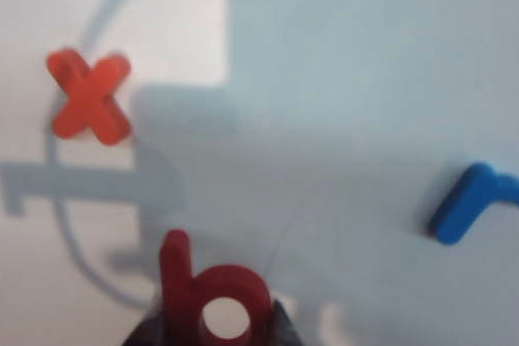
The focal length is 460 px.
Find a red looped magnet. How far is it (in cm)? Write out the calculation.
Position in the image: (187, 293)
Edge pixels: (163, 301), (270, 301)
Size in the image = 270 - 163 = 107 px
True size ≈ 2.2 cm
Depth = focal length * true size / size in the image = 460 * 2.2 / 107 = 9.5 cm
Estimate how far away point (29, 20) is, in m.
0.120
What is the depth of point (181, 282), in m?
0.096
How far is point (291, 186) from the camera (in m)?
0.128
